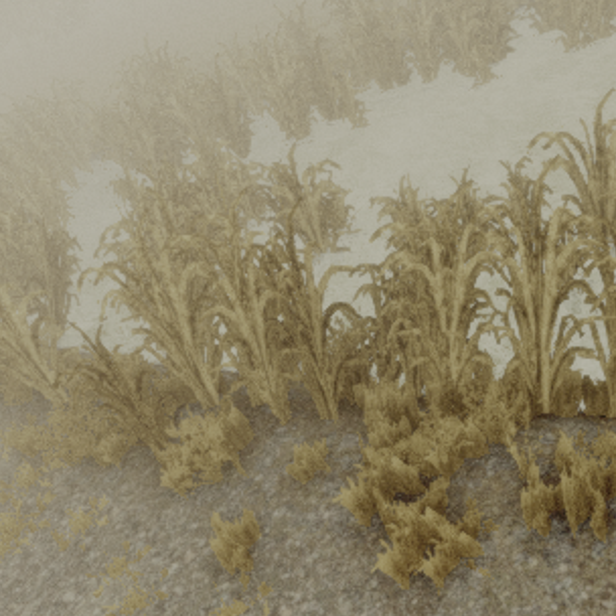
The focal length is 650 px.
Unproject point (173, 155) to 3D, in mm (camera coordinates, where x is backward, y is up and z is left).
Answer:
(-12888, 2955, 2453)

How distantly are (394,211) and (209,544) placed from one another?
3.91 metres

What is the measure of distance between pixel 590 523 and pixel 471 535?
2.71 ft

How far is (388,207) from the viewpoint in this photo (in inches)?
282

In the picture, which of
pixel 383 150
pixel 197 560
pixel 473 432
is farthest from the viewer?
pixel 383 150

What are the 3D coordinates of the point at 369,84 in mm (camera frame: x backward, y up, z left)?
(-13944, 4900, -1433)

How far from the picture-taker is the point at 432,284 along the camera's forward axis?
497 cm

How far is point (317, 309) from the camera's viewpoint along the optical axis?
510 centimetres

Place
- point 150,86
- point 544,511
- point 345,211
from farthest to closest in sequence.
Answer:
point 150,86
point 345,211
point 544,511

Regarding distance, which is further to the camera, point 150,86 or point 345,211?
point 150,86

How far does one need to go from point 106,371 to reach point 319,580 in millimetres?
2561

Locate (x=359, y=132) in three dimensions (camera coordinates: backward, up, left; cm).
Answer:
(-1217, 334, -106)

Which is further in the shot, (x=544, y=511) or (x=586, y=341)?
(x=586, y=341)

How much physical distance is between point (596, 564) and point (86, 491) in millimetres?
4255

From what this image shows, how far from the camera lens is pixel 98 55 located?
2987 centimetres

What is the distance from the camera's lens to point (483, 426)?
442cm

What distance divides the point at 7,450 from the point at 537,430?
5154mm

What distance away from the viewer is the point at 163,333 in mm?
5895

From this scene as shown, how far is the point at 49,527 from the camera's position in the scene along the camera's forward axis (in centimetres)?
577

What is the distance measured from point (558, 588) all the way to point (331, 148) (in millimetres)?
9967

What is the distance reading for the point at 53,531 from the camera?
18.7 ft

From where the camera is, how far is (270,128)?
14.2 meters

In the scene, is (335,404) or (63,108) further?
(63,108)
